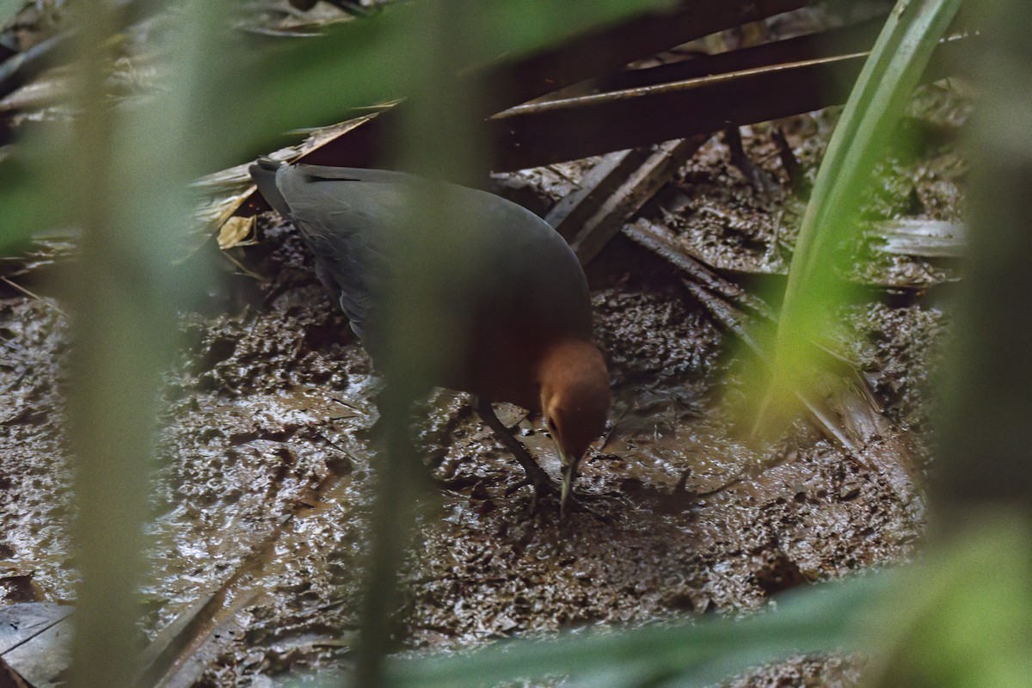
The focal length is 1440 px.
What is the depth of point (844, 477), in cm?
69.5
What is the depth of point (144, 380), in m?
0.329
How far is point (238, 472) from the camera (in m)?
0.708
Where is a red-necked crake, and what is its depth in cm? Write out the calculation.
Location: (494, 297)
Opposite edges: (262, 158), (605, 408)
Span in pixels = √((605 - 262)² + (408 - 158)²) = 424 px
True span ≈ 20.0 cm
Distance = focal length × true span / span in pixels = 1440 × 20.0 / 424 = 67.9 cm
